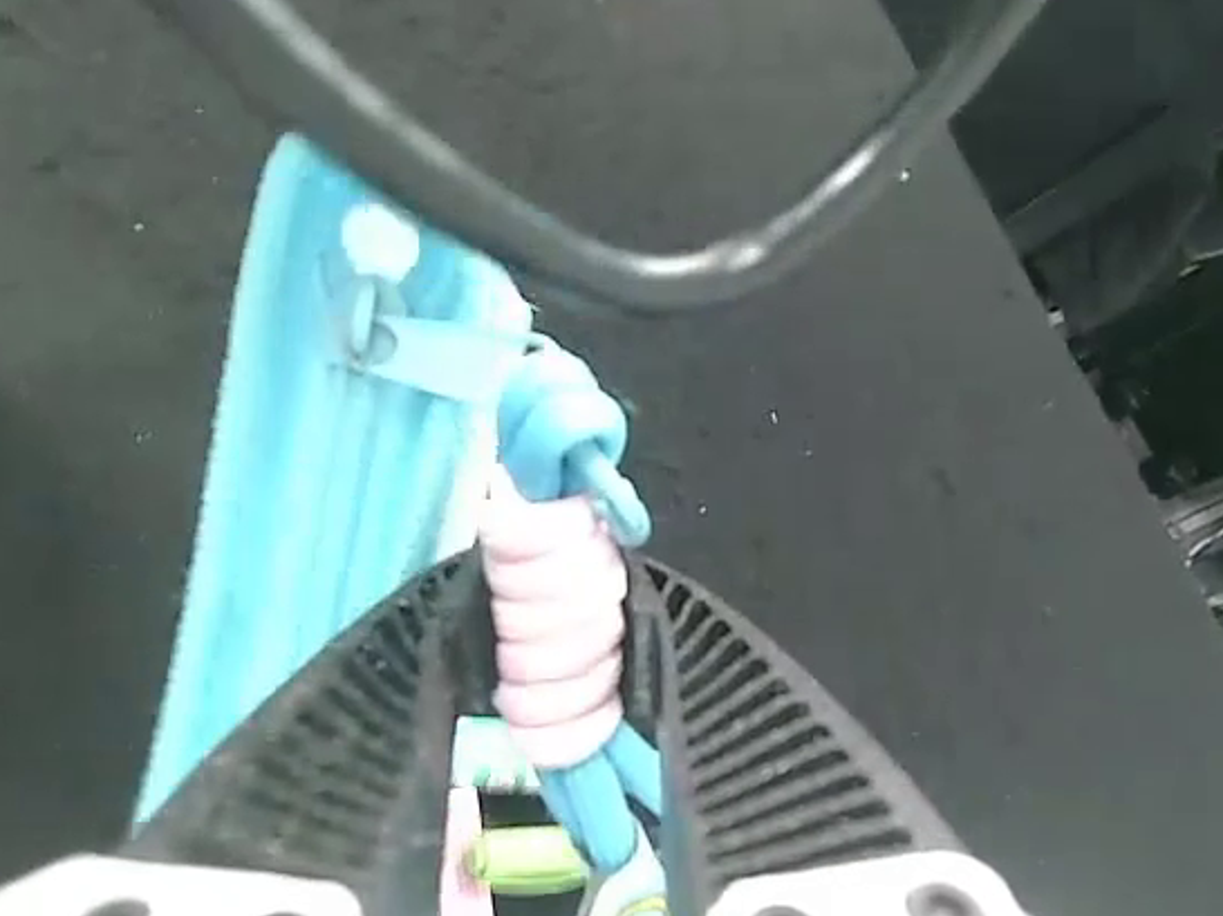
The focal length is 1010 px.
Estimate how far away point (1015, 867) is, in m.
0.387
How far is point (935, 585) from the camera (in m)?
0.423
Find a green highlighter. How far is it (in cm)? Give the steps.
Location: (531, 863)
Edges: (526, 827), (526, 894)
Size in pixels = 894 - 827 = 67 px
Physical size: about 1.9 cm
Distance = focal length * physical size / size in pixels = 1010 * 1.9 / 67 = 28.6 cm
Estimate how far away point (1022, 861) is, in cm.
38.9
